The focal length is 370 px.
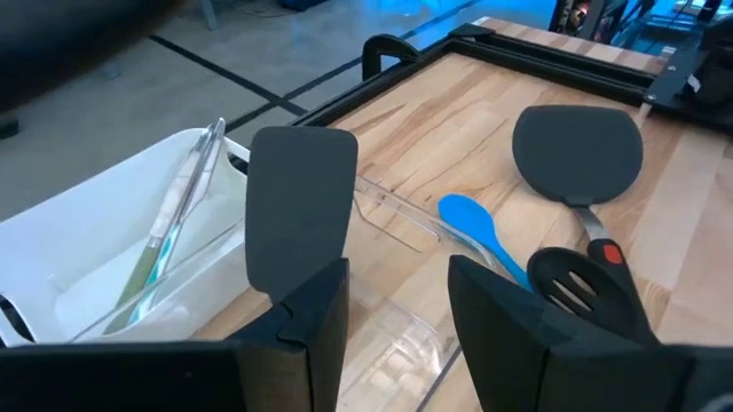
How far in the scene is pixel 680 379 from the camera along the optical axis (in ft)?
0.121

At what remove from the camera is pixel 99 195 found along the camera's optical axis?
0.308 m

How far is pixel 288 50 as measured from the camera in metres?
2.766

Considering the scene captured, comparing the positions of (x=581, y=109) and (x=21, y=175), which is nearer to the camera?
(x=581, y=109)

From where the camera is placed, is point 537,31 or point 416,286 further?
point 537,31

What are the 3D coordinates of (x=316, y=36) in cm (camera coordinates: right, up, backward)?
(-42.0, 139.5, -296.6)

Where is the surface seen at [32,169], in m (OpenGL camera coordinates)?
(-1.739, 0.205, -1.897)

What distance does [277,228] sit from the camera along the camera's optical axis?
25.3 cm

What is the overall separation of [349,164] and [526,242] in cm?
19.6

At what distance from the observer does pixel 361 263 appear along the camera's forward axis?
13.24 inches

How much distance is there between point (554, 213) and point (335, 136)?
0.246 meters

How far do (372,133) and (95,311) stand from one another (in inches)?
13.54

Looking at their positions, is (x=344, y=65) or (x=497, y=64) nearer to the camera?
(x=497, y=64)

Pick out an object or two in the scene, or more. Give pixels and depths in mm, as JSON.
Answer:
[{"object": "black spatula", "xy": [300, 200], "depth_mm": 254}]

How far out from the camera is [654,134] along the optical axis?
461 millimetres

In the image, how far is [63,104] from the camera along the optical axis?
233.6 cm

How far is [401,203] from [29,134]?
267.8 cm

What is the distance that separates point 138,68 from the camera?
266.6 centimetres
